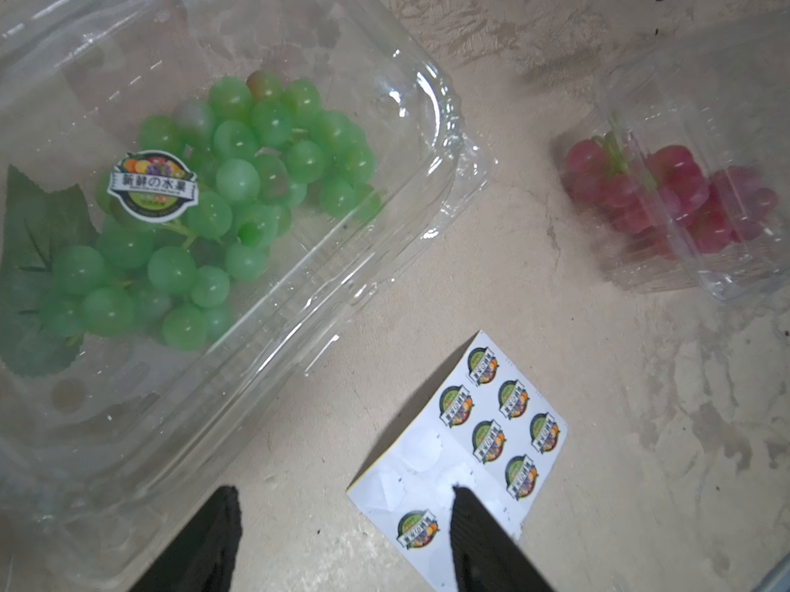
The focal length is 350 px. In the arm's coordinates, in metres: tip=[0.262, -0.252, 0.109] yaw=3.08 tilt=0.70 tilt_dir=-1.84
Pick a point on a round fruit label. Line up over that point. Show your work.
Round fruit label: pixel (152, 185)
Where the gripper would land: (319, 448)
Gap right in the image ~ -0.058 m
Gap up in the image ~ 0.086 m
Image right, in the arm's axes = (cos(yaw), sin(yaw)) = (cos(3.08), sin(3.08)) = (-0.998, 0.062)
Image up, in the arm's axes = (-sin(yaw), cos(yaw)) = (-0.062, -0.998)
Move = gap right * image right + gap up * image up = -0.058 * (-0.998, 0.062) + 0.086 * (-0.062, -0.998) = (0.053, -0.089) m
New position = tip + move = (0.262, -0.252) + (0.053, -0.089) = (0.315, -0.341) m
Distance to move = sqrt(0.053**2 + (-0.089)**2) = 0.104 m
Lined up to begin with (within 0.02 m)? 0.104 >= 0.02, so no
